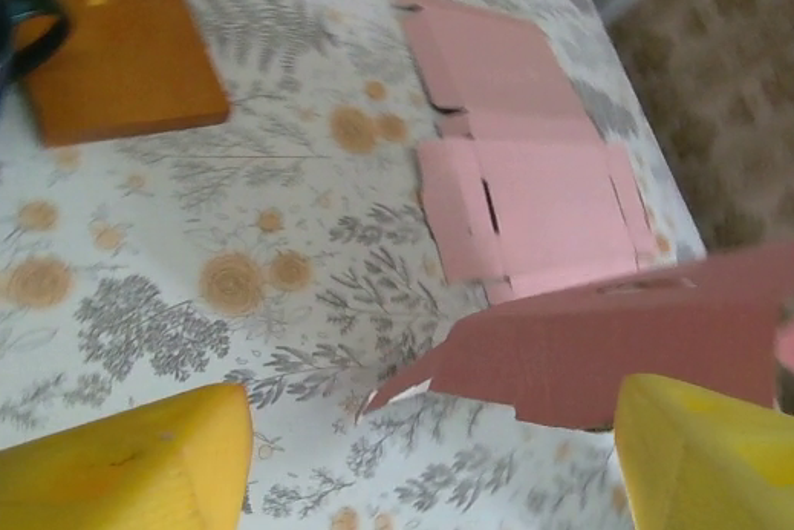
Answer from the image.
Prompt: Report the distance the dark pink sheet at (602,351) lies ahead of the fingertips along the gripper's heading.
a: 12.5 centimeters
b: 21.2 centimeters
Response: a

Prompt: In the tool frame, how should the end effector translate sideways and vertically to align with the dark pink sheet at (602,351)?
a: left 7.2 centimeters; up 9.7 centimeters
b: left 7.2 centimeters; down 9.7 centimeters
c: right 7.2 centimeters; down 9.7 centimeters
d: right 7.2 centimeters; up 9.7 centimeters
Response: c

